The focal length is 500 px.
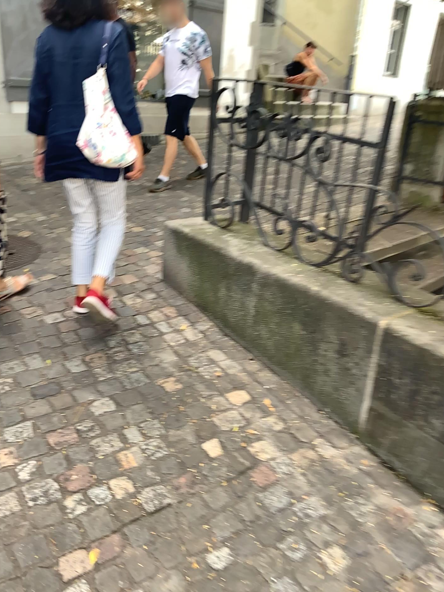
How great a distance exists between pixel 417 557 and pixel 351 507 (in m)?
0.25

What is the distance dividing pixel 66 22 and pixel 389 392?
2050 mm

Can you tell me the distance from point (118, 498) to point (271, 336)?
1.05m

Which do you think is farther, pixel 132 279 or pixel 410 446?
pixel 132 279

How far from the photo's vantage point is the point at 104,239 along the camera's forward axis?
103 inches

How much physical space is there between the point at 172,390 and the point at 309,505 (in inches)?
30.8

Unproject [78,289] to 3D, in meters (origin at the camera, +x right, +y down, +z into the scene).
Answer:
(-0.74, -0.04, 2.57)

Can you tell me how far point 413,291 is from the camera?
6.77 feet

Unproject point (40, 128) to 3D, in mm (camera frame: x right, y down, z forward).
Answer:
(-845, -780, 2327)

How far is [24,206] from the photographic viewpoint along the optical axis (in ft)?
13.9

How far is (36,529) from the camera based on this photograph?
1560mm

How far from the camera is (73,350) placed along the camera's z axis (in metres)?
2.43

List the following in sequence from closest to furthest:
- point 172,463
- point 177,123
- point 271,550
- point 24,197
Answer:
point 271,550
point 172,463
point 24,197
point 177,123

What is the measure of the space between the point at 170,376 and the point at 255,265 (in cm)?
66

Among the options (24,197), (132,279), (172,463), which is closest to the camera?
(172,463)

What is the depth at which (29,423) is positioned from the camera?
1.96 m

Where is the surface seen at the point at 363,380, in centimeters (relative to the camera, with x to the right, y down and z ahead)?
(57, 34, 202)

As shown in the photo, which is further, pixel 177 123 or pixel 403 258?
pixel 177 123

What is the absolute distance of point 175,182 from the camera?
4.96 m

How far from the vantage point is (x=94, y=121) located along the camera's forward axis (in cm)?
216

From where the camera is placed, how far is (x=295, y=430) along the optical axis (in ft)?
6.90

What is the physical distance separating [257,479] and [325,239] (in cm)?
129

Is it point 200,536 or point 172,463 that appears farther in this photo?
point 172,463
